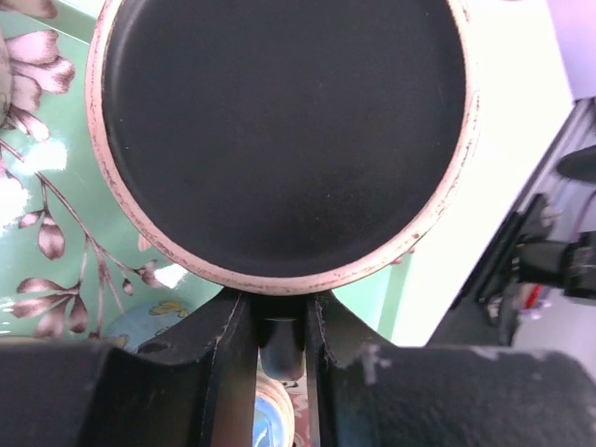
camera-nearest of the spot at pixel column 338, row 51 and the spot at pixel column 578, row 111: The spot at pixel column 338, row 51.
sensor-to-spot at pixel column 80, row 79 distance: 220 mm.
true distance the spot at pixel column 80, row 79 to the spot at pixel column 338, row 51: 188 mm.
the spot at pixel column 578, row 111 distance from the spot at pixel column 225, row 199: 690 mm.
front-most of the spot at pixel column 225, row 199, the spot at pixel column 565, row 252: The spot at pixel column 225, row 199.
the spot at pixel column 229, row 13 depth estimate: 99 mm.
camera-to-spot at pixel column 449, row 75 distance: 95 mm.
